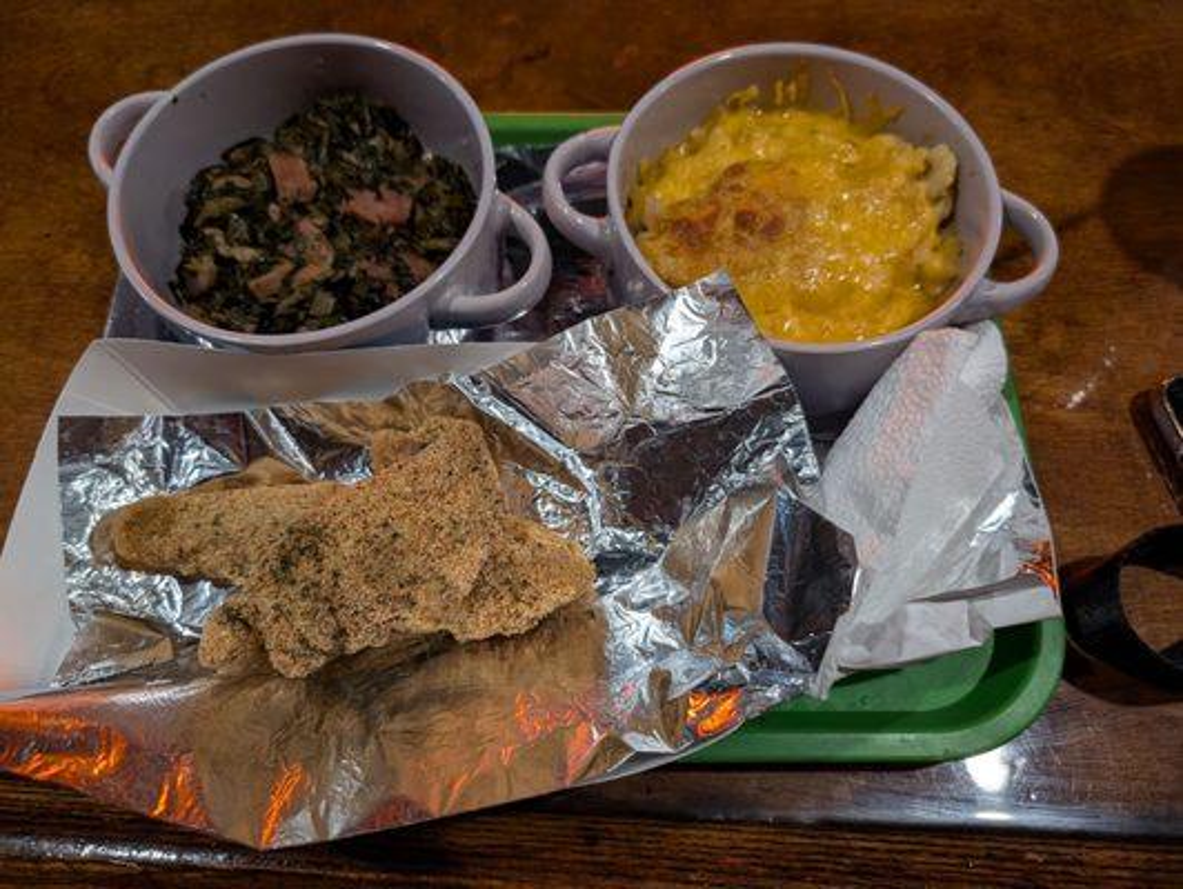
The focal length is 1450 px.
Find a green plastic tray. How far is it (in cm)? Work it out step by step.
Position in the image: (897, 694)
Edge pixels: (501, 116), (955, 756)
Size in the image = sqrt((955 - 501)**2 + (756 - 116)**2) = 785 px
Real size ~ 26.2 cm
Depth = focal length * real size / size in the image = 1450 * 26.2 / 785 = 48.4 cm
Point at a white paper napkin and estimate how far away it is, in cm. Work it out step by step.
Position in the image: (937, 510)
Edge pixels: (919, 656), (955, 332)
Size in the image = sqrt((955 - 919)**2 + (656 - 332)**2) = 326 px
Real size ~ 10.7 cm
Depth = focal length * real size / size in the image = 1450 * 10.7 / 326 = 47.6 cm
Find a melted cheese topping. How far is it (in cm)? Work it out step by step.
Position in the image: (803, 218)
Edge pixels: (637, 183), (959, 254)
Size in the image = sqrt((959 - 637)**2 + (254 - 183)**2) = 330 px
Real size ~ 11.4 cm
Depth = focal length * real size / size in the image = 1450 * 11.4 / 330 = 50.1 cm
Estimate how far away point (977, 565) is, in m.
0.474
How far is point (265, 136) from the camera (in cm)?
53.4
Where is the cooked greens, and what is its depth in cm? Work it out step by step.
Position in the image: (319, 221)
Edge pixels: (172, 283), (456, 165)
Size in the image = sqrt((456 - 172)**2 + (283 - 165)**2) = 308 px
Real size ~ 10.8 cm
Depth = focal length * real size / size in the image = 1450 * 10.8 / 308 = 50.8 cm
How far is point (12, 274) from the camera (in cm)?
56.4
